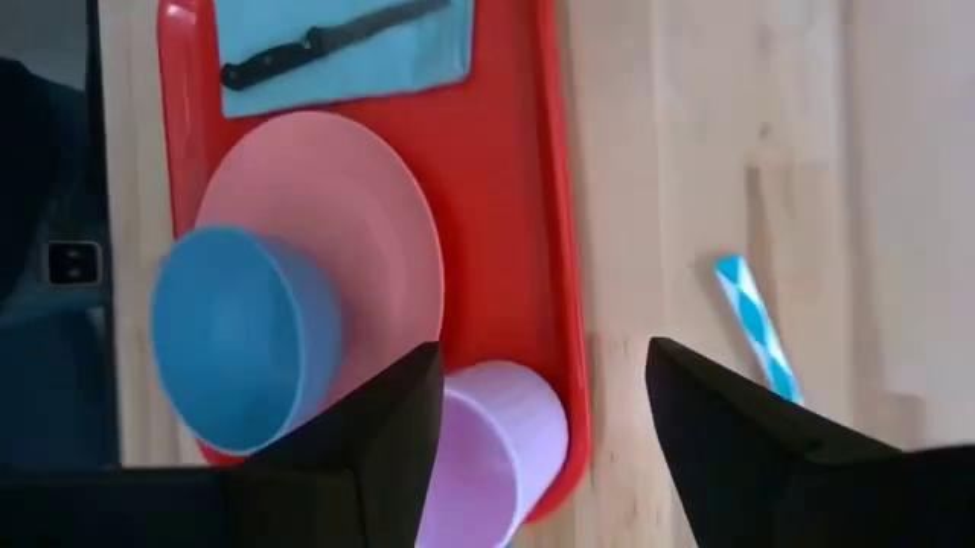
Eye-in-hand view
The black-handled knife at (290,55) sits 36.6 centimeters from the gripper's fingertips.
